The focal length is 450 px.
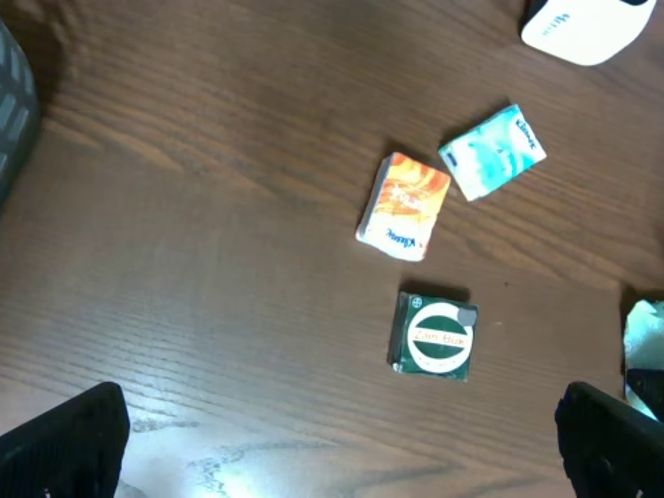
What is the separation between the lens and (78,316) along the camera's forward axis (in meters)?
0.325

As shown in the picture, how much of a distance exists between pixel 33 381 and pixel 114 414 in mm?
284

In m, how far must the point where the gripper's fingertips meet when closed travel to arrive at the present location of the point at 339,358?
0.275

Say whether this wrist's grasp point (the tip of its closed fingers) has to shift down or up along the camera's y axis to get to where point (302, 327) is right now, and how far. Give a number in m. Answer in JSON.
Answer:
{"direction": "down", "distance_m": 0.028}

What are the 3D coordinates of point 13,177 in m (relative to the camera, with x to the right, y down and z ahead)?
(-0.225, -0.050, 0.318)

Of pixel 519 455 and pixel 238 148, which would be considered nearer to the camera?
pixel 238 148

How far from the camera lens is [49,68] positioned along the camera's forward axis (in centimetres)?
32.6

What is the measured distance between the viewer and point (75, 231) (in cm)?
32.7

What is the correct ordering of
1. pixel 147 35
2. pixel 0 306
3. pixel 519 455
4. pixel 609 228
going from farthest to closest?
pixel 609 228
pixel 519 455
pixel 147 35
pixel 0 306

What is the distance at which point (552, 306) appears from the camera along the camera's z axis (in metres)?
0.406

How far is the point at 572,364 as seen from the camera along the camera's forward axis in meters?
0.409

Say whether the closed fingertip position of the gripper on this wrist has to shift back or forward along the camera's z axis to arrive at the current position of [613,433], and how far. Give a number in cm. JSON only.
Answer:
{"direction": "back", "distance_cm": 2.1}

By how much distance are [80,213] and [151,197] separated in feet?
0.165

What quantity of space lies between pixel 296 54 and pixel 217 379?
26.5cm

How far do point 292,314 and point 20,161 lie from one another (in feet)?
0.738

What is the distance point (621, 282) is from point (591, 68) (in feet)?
0.681

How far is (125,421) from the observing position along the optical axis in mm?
99

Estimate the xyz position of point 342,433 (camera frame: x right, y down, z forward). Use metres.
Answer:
(0.009, 0.150, 0.363)

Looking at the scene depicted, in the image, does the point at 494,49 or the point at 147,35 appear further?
the point at 494,49

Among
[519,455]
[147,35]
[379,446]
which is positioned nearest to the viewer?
[147,35]

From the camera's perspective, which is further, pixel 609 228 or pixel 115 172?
pixel 609 228

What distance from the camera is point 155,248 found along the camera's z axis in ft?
1.108

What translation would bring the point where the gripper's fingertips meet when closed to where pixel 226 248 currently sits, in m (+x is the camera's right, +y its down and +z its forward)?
(-0.082, -0.034, 0.253)

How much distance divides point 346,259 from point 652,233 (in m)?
0.310

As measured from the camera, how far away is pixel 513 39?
406 millimetres

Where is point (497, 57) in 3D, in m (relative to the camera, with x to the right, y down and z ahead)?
(0.150, -0.173, 0.402)

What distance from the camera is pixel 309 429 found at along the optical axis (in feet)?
1.172
